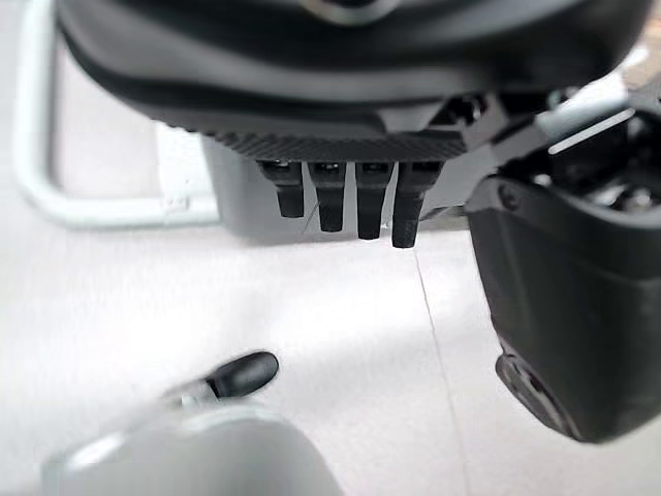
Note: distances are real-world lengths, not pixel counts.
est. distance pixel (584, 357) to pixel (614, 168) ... 1.7 inches
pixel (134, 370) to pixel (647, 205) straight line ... 23.5 inches
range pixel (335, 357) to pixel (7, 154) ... 24.2 inches
